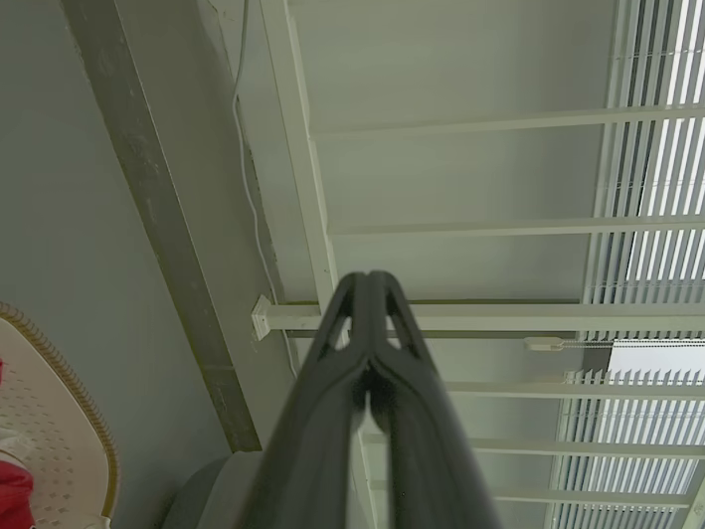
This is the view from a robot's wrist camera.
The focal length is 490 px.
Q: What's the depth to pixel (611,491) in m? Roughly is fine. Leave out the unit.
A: 1.20
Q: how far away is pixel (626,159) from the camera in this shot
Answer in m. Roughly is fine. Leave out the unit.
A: 0.81
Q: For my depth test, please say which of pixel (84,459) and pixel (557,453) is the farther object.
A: pixel (557,453)
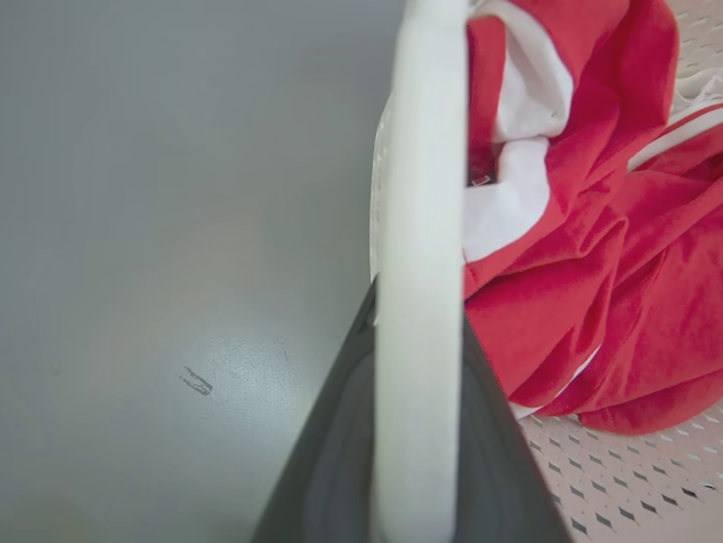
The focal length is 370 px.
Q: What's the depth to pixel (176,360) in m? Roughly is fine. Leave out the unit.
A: 0.21
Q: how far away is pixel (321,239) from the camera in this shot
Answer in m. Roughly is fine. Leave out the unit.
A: 0.21
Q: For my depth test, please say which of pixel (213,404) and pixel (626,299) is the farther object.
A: pixel (213,404)
